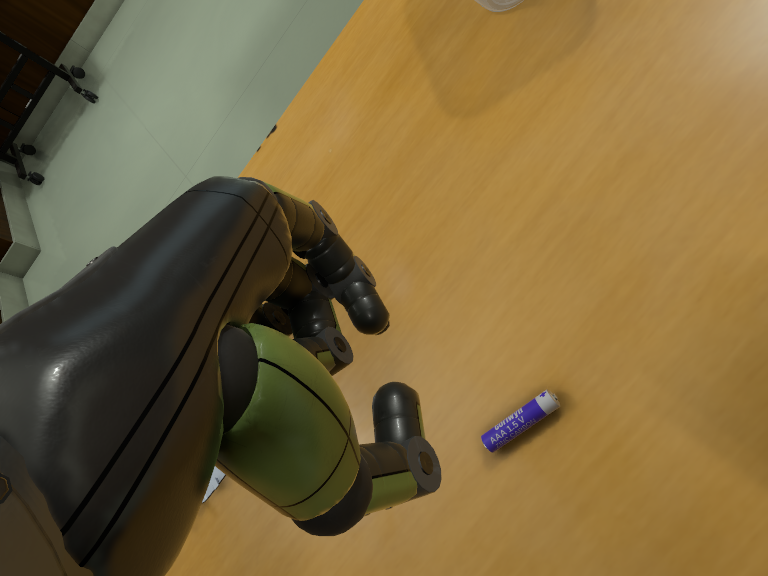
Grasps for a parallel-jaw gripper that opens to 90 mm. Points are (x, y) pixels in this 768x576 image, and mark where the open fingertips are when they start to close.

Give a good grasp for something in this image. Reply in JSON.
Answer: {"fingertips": [[506, 395], [541, 451]]}

